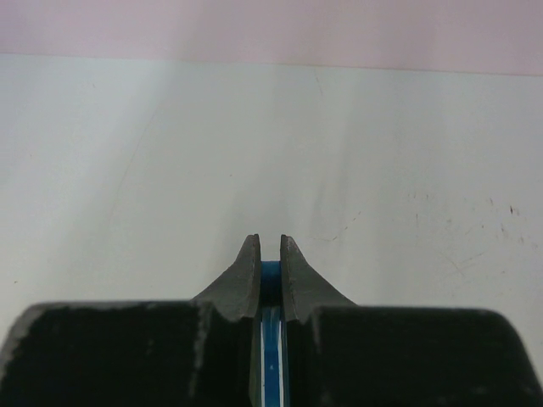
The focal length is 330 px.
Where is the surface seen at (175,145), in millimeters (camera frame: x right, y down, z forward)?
(-147, -91, 490)

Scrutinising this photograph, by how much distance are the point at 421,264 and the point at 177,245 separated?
0.921ft

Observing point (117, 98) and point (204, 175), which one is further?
point (117, 98)

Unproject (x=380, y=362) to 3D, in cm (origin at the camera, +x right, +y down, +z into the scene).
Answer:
(1.0, 1.5, 3.1)

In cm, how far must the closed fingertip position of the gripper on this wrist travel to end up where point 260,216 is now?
26.2

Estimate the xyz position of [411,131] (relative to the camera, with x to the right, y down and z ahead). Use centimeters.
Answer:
(18.9, -10.3, 45.4)

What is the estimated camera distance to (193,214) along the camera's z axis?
0.42m

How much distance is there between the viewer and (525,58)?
466 mm

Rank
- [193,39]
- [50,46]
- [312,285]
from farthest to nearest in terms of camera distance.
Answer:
1. [50,46]
2. [193,39]
3. [312,285]

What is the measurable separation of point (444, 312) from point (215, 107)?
52.9 centimetres

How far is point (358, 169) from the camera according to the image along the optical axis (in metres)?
0.43

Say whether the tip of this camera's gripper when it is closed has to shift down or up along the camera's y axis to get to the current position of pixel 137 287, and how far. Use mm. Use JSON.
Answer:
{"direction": "down", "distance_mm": 76}

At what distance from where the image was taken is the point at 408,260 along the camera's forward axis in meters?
0.36

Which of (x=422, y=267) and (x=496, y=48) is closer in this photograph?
(x=422, y=267)

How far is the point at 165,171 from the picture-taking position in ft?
1.53

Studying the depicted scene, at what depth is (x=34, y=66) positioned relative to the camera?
0.65 meters

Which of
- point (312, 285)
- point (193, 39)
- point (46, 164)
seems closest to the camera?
point (312, 285)

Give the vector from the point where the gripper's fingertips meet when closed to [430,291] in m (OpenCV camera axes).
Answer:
(0.163, 0.071, 0.192)

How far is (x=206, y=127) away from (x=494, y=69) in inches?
17.39

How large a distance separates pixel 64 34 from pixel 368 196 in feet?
2.05

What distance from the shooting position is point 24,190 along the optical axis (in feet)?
1.57

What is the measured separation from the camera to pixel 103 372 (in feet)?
0.10

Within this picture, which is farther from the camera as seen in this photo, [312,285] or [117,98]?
[117,98]

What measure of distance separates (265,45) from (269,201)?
283 mm

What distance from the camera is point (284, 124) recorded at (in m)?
0.49

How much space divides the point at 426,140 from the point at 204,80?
365mm

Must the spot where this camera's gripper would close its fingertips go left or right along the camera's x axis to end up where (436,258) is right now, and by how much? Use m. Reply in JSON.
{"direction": "right", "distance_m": 0.178}
